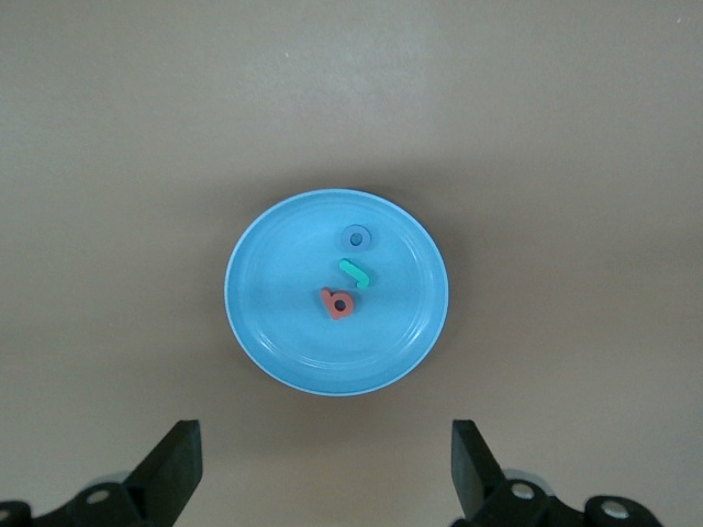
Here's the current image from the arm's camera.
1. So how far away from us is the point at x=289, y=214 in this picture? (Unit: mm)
367 millimeters
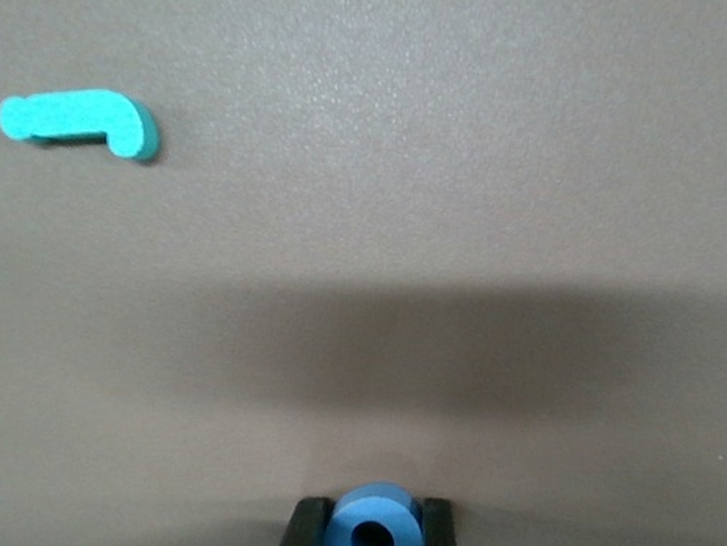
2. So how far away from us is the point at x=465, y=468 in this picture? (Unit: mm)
149 millimeters
